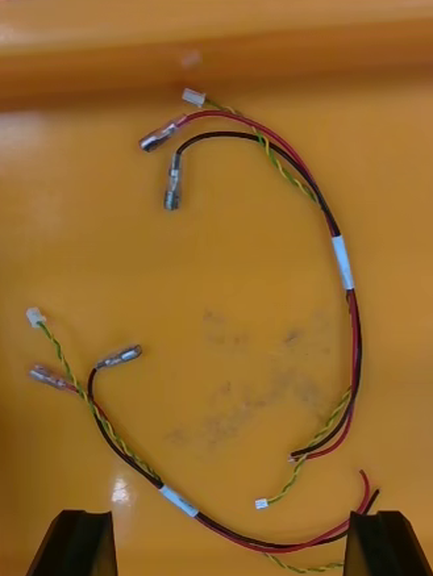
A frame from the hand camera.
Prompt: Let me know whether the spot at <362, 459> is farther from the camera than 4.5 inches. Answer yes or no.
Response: Yes.

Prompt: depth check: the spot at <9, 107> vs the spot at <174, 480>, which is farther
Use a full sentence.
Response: Between the spot at <9, 107> and the spot at <174, 480>, the greater distance from the camera belongs to the spot at <174, 480>.

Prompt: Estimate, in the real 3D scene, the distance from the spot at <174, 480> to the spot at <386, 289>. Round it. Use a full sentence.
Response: The segment joining the spot at <174, 480> and the spot at <386, 289> has a length of 5 inches.

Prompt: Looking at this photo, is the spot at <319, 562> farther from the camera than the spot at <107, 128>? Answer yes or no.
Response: Yes.

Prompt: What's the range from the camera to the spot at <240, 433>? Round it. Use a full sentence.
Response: The photo places the spot at <240, 433> at a depth of 10 inches.

